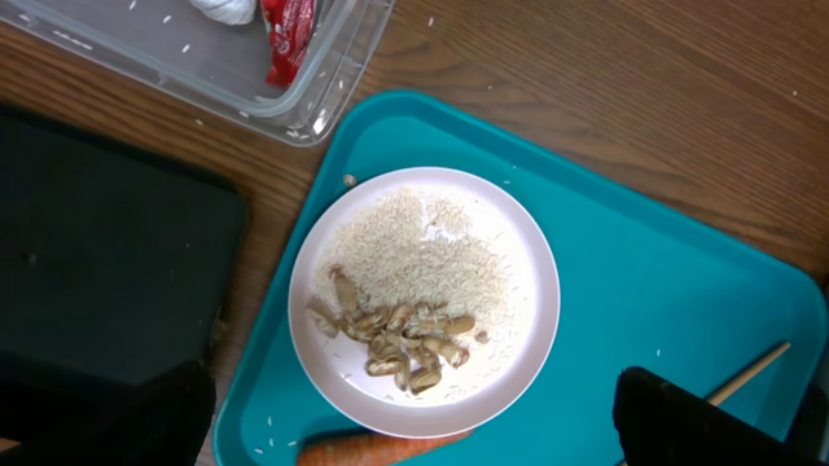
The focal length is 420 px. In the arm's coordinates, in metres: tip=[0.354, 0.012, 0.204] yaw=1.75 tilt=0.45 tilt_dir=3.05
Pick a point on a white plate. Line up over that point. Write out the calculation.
White plate: pixel (442, 414)
Where the gripper would land: (377, 275)
Error right in the image ≈ 0.048 m
Error up in the image ≈ -0.101 m
Image right, in the arm's axes = (cos(yaw), sin(yaw)) = (cos(1.75), sin(1.75)) = (-0.178, 0.984)
Image up, in the arm's axes = (-sin(yaw), cos(yaw)) = (-0.984, -0.178)
Move = error right × image right + error up × image up = 0.048 × (-0.178, 0.984) + (-0.101) × (-0.984, -0.178) = (0.091, 0.065) m
New position = tip + move = (0.354, 0.012) + (0.091, 0.065) = (0.445, 0.077) m
Distance to move = √(0.091² + 0.065²) = 0.112 m
Already lined up (within 0.02 m)? 0.112 ≥ 0.02, so no
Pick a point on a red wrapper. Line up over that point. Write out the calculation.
Red wrapper: pixel (286, 45)
Where the gripper would land: (377, 275)
Error right in the image ≈ -0.055 m
Error up in the image ≈ 0.139 m
Image right, in the arm's axes = (cos(yaw), sin(yaw)) = (cos(1.75), sin(1.75)) = (-0.178, 0.984)
Image up, in the arm's axes = (-sin(yaw), cos(yaw)) = (-0.984, -0.178)
Move = error right × image right + error up × image up = -0.055 × (-0.178, 0.984) + 0.139 × (-0.984, -0.178) = (-0.127, -0.079) m
New position = tip + move = (0.354, 0.012) + (-0.127, -0.079) = (0.227, -0.067) m
Distance to move = √((-0.127)² + (-0.079)²) = 0.150 m
Already lined up (within 0.02 m)? 0.150 ≥ 0.02, so no
